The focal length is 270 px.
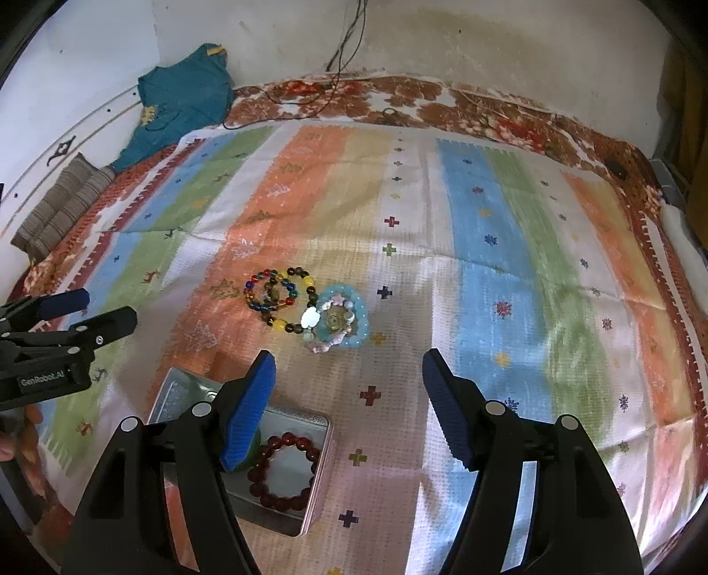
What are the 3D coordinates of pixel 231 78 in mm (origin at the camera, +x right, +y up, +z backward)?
(-477, 825, -747)

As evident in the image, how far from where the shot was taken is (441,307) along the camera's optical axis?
0.277m

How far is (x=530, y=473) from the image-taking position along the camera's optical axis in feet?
0.555

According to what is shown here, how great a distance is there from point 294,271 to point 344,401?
0.160m

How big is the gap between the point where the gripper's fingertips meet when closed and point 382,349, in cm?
13.0

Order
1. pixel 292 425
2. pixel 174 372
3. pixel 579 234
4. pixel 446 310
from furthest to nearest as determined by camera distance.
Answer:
pixel 579 234 > pixel 446 310 > pixel 292 425 > pixel 174 372

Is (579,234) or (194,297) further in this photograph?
(579,234)

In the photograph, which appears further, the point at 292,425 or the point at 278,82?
the point at 278,82

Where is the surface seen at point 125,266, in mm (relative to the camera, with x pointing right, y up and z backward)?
(-372, 37, -329)

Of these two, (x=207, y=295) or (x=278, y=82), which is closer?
(x=207, y=295)

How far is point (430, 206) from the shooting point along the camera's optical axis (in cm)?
37.5

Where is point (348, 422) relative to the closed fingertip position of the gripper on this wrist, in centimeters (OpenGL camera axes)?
(-0.5, -7.9, -8.8)

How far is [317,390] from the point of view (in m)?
0.236

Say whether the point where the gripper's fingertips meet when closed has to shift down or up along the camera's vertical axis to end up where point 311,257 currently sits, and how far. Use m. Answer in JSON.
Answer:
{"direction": "up", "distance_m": 0.075}

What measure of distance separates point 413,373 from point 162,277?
343 millimetres

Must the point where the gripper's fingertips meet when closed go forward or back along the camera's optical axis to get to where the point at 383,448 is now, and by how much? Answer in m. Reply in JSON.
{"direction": "forward", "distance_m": 0.064}

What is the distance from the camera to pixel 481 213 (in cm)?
37.1

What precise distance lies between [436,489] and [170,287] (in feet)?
1.221

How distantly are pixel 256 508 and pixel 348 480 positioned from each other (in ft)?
0.280

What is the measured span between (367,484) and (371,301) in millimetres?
182

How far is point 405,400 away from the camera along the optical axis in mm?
218

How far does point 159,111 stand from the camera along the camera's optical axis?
0.598 metres

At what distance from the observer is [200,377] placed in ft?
0.584

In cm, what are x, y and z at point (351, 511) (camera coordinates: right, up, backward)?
(-0.1, -17.7, -16.4)

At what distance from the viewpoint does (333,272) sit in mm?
313

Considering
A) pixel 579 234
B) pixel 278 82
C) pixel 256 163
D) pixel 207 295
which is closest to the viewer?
pixel 207 295

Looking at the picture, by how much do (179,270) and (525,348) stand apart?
44.0 centimetres
